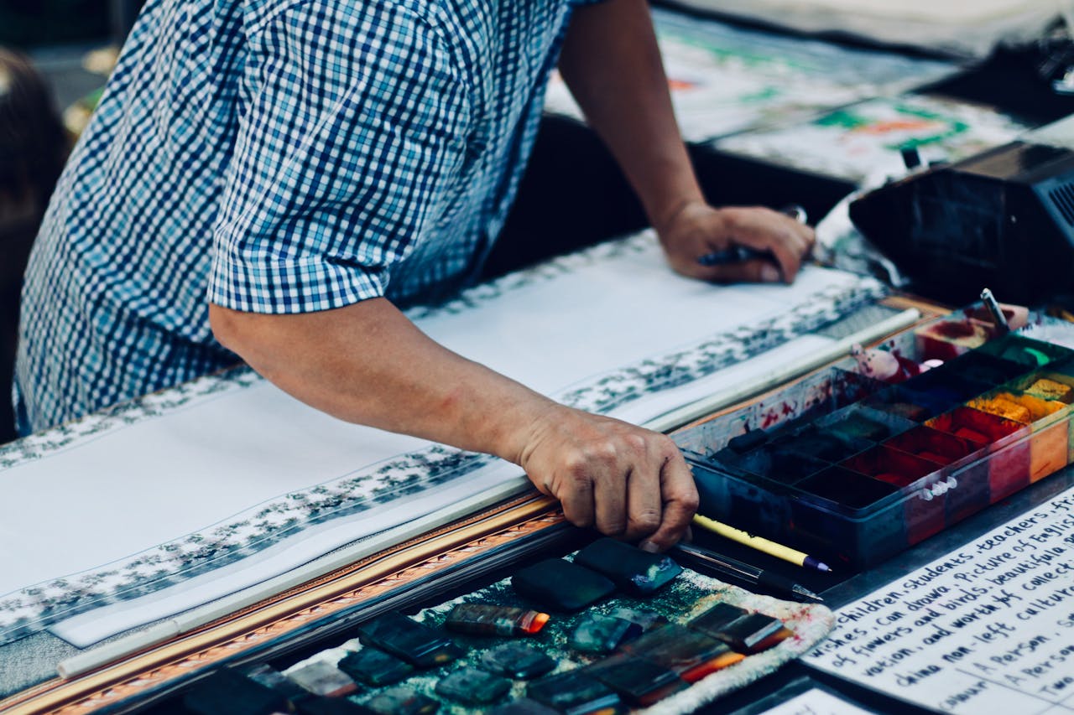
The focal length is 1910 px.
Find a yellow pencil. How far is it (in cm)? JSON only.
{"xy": [762, 543], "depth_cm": 111.3}
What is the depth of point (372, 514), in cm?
117.1
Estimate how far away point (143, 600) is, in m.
1.091
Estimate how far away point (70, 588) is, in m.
1.107
